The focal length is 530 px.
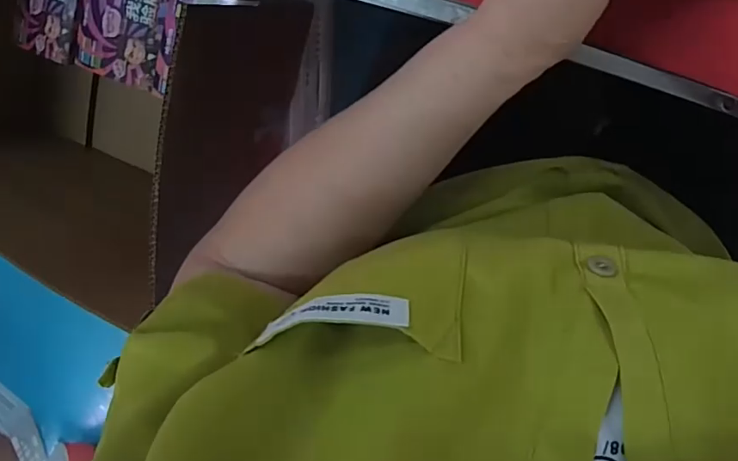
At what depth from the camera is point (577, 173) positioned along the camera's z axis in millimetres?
308

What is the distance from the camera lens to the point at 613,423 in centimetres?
16.7

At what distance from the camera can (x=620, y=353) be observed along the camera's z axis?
6.71 inches

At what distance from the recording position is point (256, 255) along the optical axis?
0.910 ft

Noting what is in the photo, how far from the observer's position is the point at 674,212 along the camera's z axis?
304mm

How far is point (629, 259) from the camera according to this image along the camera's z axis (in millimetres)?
206

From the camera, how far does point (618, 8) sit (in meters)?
0.304

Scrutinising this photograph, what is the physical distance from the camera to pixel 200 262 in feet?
0.964
